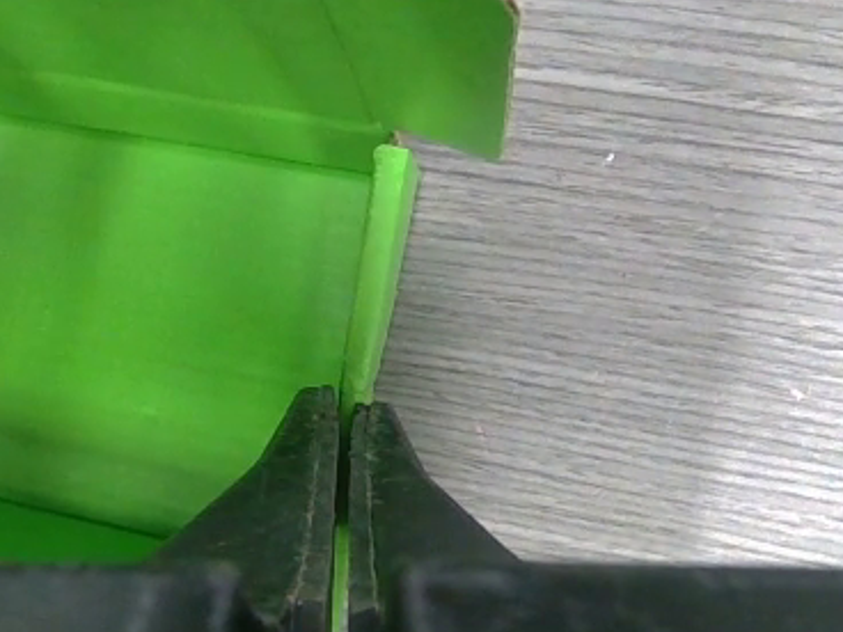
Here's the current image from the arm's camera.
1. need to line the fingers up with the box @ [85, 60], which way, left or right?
Left.
